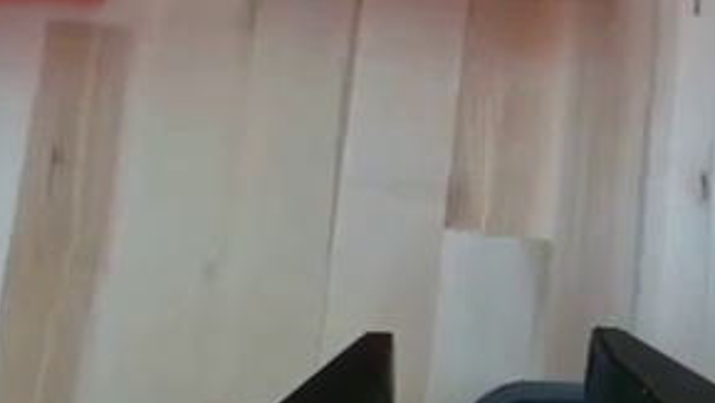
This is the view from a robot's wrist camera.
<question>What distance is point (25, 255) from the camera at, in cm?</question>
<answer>34.5</answer>
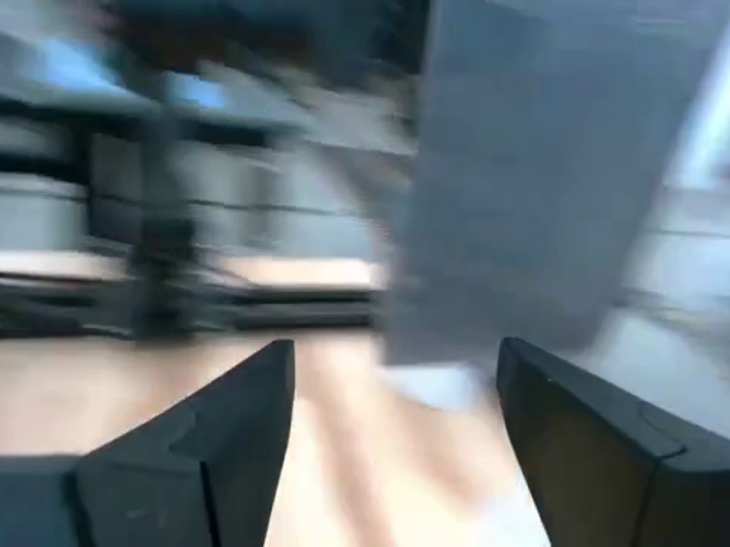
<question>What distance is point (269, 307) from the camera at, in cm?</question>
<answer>66.6</answer>
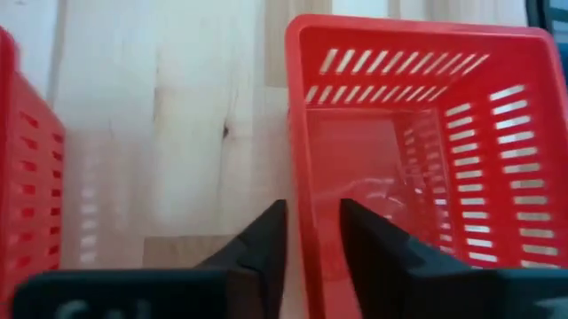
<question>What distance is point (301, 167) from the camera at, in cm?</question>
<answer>8.3</answer>
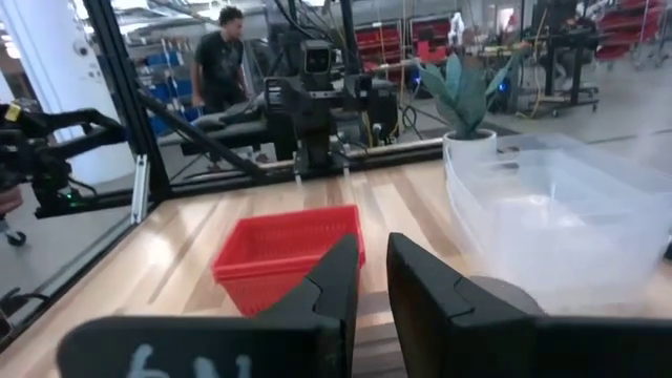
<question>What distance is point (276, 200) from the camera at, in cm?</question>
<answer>64.7</answer>
